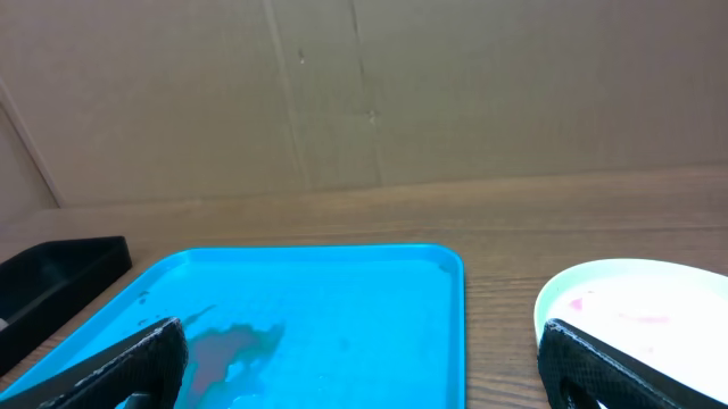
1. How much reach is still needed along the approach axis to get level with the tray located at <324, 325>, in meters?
0.208
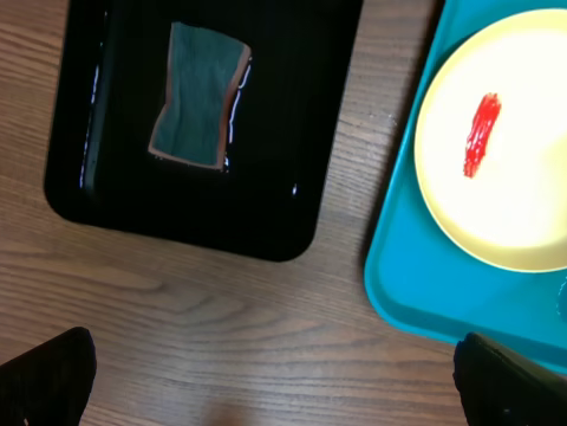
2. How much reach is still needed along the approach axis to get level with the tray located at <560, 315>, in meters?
0.173
